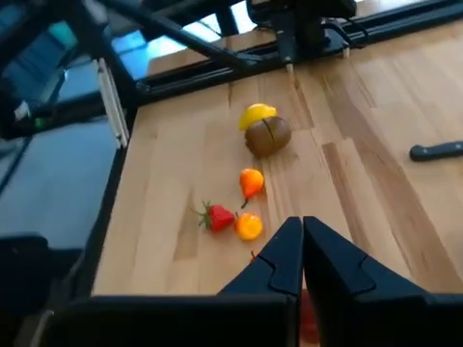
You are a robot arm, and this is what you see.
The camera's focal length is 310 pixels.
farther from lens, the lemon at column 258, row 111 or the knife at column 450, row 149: the lemon
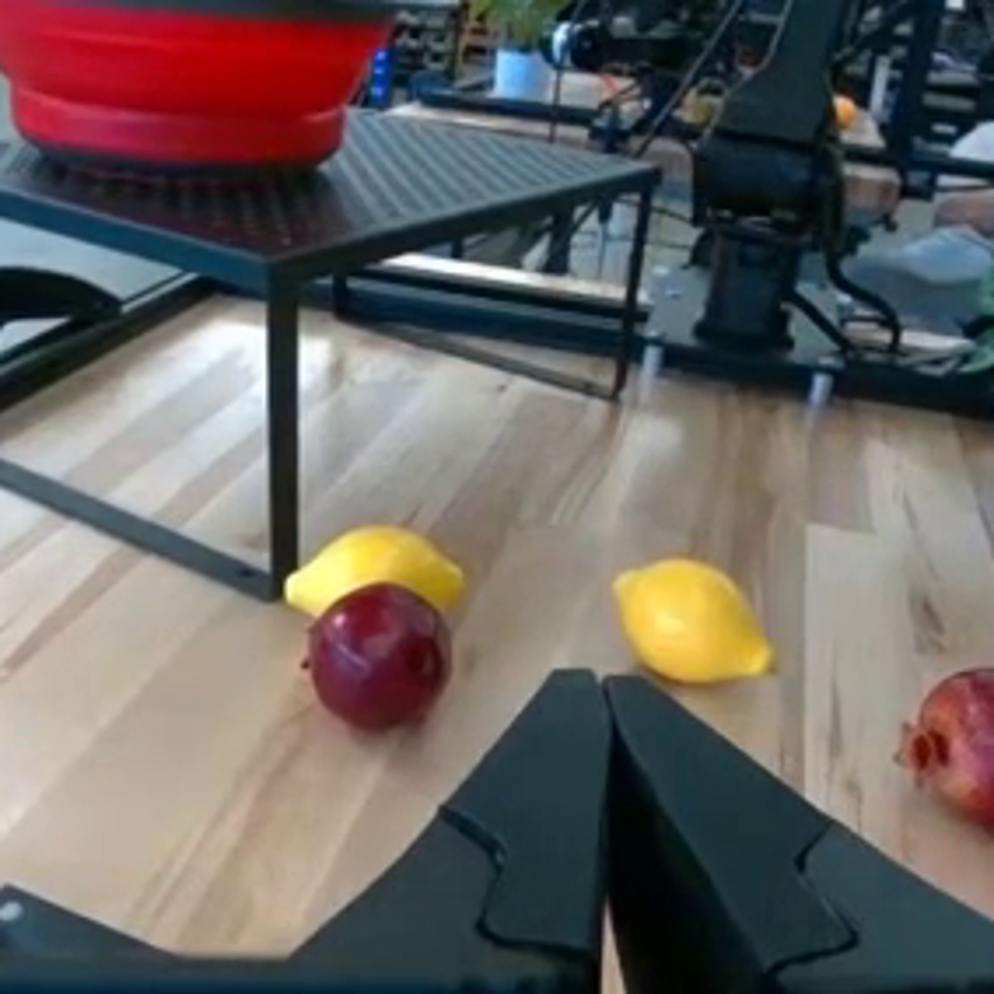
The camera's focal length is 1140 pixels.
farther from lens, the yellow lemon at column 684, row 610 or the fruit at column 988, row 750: the yellow lemon
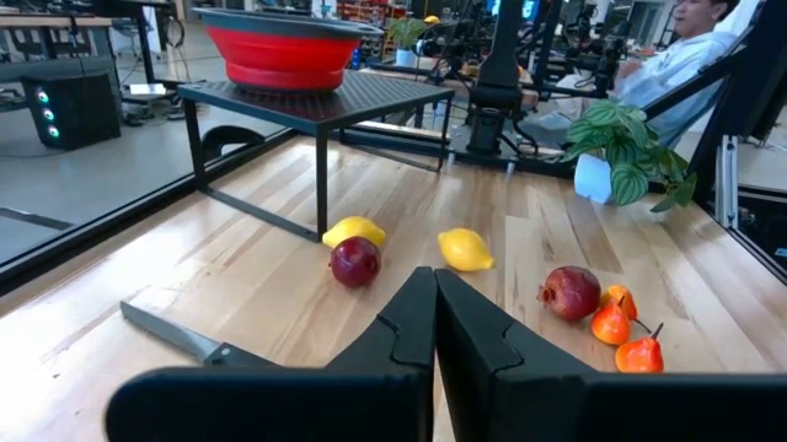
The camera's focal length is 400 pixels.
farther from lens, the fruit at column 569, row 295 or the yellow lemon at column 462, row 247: the yellow lemon
